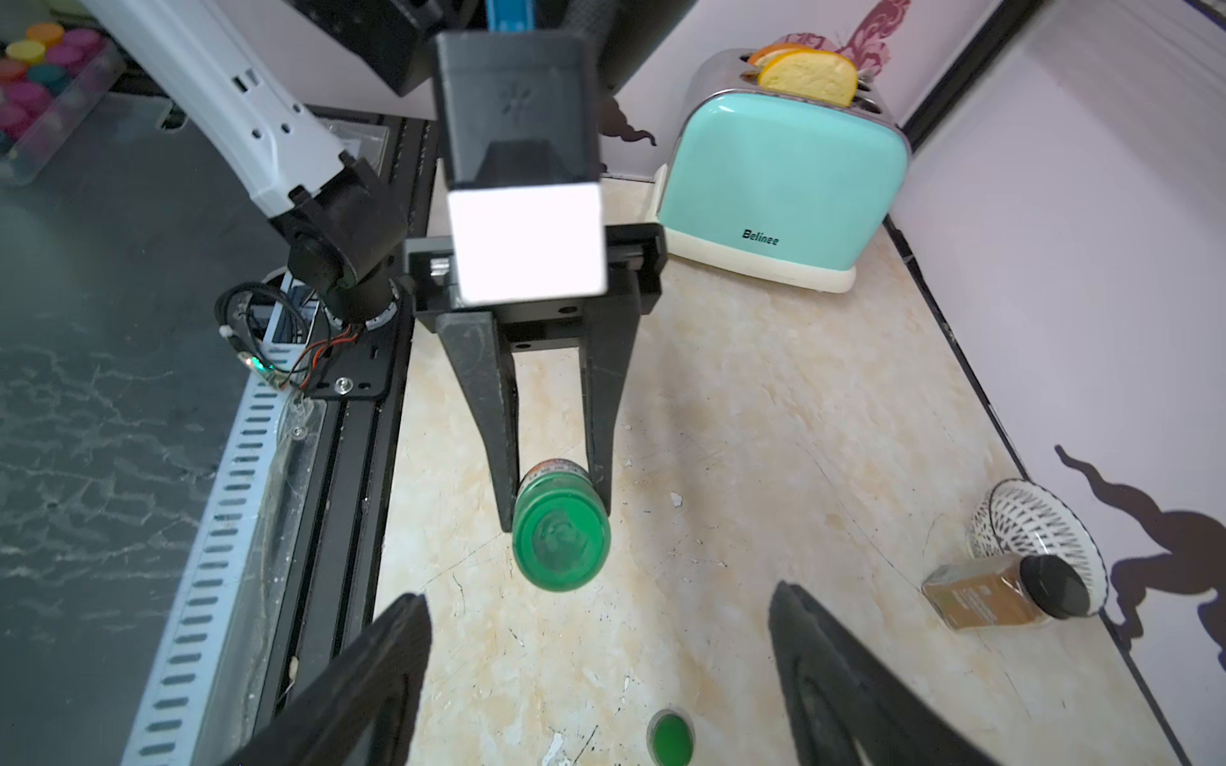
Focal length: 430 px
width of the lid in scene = 3.2 centimetres
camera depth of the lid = 14.3 centimetres
